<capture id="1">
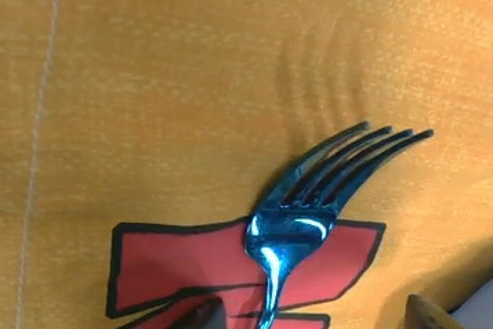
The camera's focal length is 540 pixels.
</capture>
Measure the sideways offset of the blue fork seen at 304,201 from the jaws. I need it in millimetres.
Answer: left by 2 mm
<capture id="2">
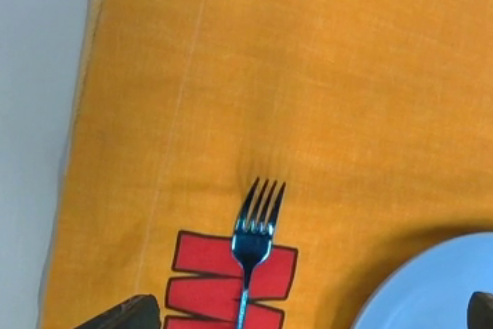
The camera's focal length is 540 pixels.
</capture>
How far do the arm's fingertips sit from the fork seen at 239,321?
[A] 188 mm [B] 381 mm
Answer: [A]
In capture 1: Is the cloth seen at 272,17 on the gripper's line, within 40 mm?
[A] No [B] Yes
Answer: [A]
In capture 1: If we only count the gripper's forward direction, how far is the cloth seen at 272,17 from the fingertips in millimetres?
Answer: 8 mm
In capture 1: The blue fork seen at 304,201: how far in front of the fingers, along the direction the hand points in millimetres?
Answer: 7 mm
